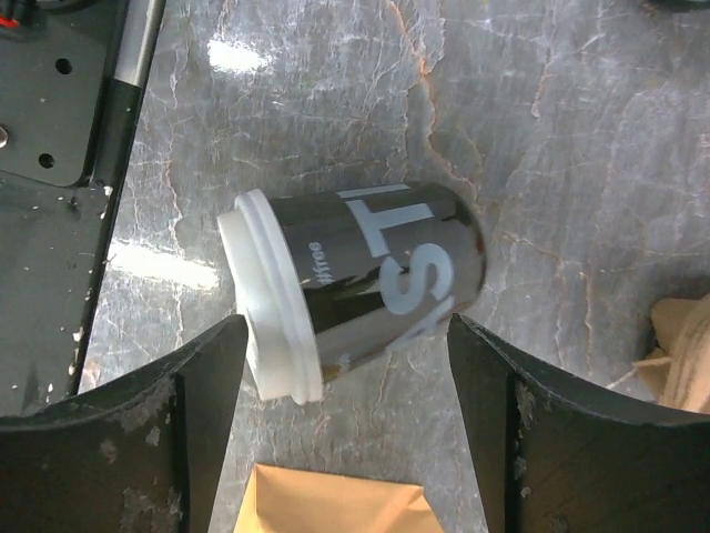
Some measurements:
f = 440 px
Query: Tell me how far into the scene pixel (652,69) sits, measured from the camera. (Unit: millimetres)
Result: 238 millimetres.
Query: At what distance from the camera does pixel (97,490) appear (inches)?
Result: 2.5 inches.
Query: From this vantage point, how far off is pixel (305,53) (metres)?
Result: 0.204 metres.
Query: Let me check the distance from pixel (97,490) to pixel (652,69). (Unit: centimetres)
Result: 30.4 centimetres.
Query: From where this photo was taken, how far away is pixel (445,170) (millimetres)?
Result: 231 millimetres.
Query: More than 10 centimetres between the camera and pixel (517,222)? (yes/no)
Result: Yes.
